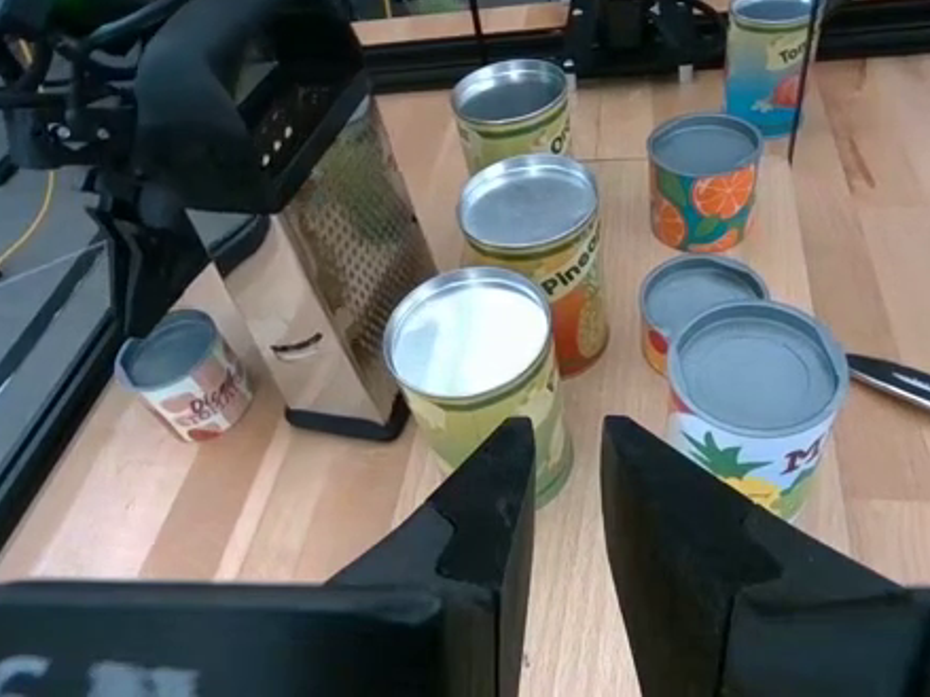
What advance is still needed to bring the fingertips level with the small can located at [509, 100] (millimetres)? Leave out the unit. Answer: 312
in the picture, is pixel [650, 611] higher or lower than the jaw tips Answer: lower
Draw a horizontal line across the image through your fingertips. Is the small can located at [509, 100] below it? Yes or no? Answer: no
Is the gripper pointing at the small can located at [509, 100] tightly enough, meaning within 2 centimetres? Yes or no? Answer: no
